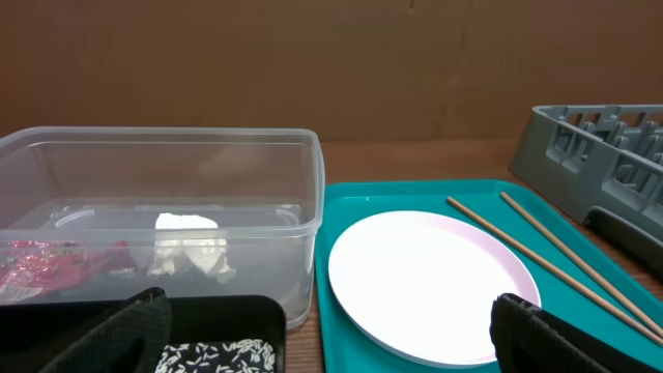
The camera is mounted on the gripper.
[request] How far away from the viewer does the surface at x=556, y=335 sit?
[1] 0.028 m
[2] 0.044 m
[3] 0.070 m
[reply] [3] 0.070 m
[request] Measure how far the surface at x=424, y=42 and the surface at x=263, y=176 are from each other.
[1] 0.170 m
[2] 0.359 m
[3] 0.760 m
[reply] [2] 0.359 m
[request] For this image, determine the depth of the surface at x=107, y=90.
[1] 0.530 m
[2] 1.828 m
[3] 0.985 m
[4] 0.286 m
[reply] [1] 0.530 m
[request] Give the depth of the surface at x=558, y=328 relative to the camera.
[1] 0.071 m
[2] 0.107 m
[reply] [1] 0.071 m
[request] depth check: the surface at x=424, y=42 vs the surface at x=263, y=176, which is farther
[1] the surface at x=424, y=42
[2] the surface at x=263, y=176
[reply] [1] the surface at x=424, y=42
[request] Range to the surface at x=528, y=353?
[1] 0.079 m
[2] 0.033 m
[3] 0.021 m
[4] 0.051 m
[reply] [1] 0.079 m
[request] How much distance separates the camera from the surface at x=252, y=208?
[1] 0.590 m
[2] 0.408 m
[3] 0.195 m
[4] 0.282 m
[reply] [2] 0.408 m
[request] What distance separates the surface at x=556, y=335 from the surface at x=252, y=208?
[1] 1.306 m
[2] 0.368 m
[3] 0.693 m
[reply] [2] 0.368 m
